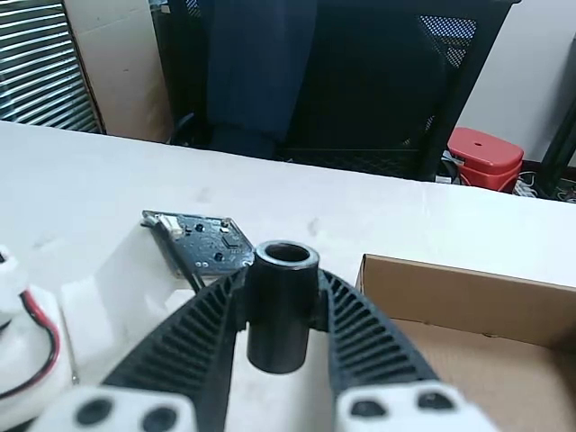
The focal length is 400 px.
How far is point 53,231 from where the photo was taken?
354 millimetres

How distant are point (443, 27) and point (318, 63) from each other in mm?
186

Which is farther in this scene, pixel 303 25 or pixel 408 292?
pixel 303 25

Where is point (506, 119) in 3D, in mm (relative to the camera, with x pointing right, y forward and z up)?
(1140, 2215, 527)

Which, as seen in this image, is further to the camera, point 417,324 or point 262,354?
point 417,324

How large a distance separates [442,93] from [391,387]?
2.300 ft

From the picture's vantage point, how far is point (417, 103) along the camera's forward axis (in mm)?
710

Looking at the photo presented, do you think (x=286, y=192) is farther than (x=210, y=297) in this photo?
Yes

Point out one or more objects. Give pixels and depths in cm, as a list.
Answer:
- cardboard box [468, 315]: 29.5 cm
- black sleeve [281, 305]: 11.8 cm
- red bin [483, 159]: 181.1 cm

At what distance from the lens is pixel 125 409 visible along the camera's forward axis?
7.2cm

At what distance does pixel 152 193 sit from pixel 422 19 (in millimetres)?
443

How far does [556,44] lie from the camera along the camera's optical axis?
196.5 cm

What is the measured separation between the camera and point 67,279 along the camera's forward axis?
31.5cm

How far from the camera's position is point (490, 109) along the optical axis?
2202mm

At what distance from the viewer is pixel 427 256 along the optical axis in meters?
0.39

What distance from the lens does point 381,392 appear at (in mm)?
78

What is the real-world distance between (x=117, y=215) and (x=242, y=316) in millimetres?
306

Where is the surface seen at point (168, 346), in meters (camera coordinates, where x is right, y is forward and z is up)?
(-0.029, 0.094, -0.030)
